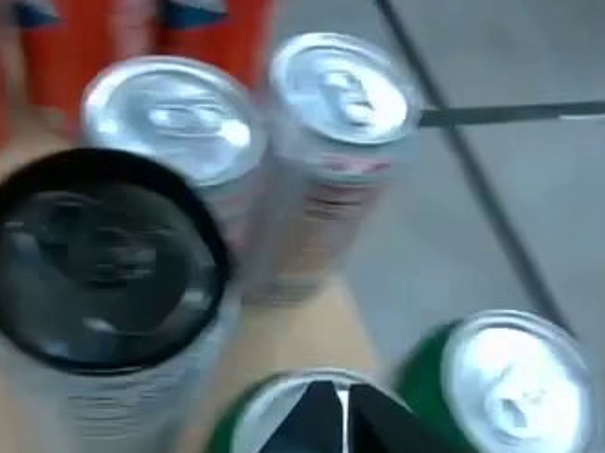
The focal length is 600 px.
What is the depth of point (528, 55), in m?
2.137
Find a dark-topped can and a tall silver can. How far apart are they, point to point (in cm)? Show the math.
Dark-topped can: pixel (96, 254), depth ≈ 12.3 cm
Tall silver can: pixel (341, 94), depth ≈ 21.4 cm
Gap in the image plane ≈ 8.7 cm
Depth gap = 21.4 − 12.3 = 9.1 cm
Total distance = √(gap in the image plane² + depth gap²) = √(8.7² + 9.1²) = 12.6 cm
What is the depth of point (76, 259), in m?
0.121
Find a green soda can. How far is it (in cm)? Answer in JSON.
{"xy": [255, 415], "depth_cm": 15.2}
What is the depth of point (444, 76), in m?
1.967
